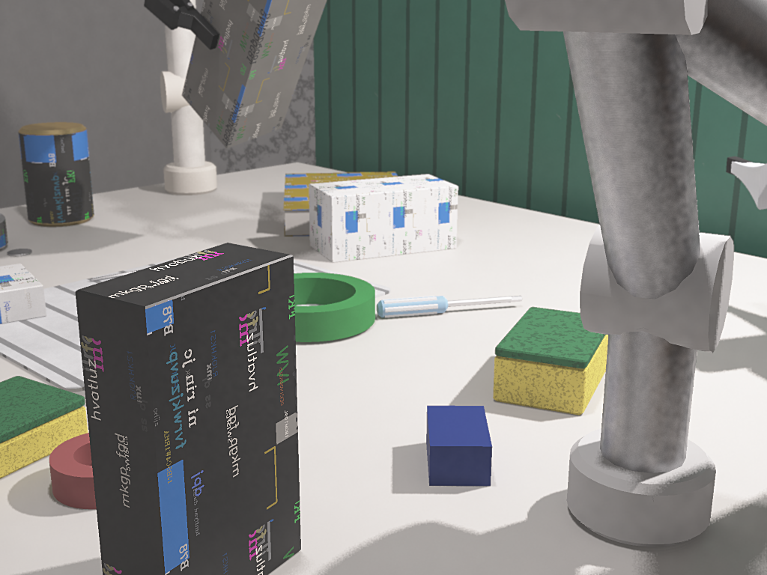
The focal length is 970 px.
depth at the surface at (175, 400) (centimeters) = 38.6
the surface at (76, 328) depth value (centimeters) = 77.9
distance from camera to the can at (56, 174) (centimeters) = 108.8
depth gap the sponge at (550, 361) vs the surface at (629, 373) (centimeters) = 15.2
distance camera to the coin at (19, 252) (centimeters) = 99.7
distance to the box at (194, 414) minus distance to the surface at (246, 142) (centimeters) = -420.3
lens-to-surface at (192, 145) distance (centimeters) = 126.7
